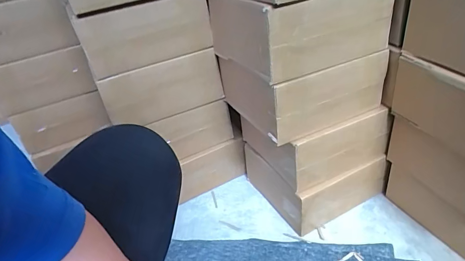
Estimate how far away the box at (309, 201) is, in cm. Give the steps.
Edge pixels: (246, 171), (384, 183)
Actual span ≈ 35.0 cm
Apparent span = √((384 − 246)² + (183 − 171)²) = 139 px
Focal length ≈ 340 px
Depth = focal length × actual span ÷ apparent span = 340 × 35.0 ÷ 139 = 85.6 cm
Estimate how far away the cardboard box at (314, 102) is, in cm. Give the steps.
Edge pixels: (225, 100), (382, 92)
Actual span ≈ 32.8 cm
Apparent span = √((382 − 225)² + (100 − 92)²) = 157 px
Depth = focal length × actual span ÷ apparent span = 340 × 32.8 ÷ 157 = 71.0 cm
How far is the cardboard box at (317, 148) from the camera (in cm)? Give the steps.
Edge pixels: (242, 139), (388, 126)
Actual span ≈ 33.3 cm
Apparent span = √((388 − 242)² + (139 − 126)²) = 147 px
Depth = focal length × actual span ÷ apparent span = 340 × 33.3 ÷ 147 = 77.0 cm
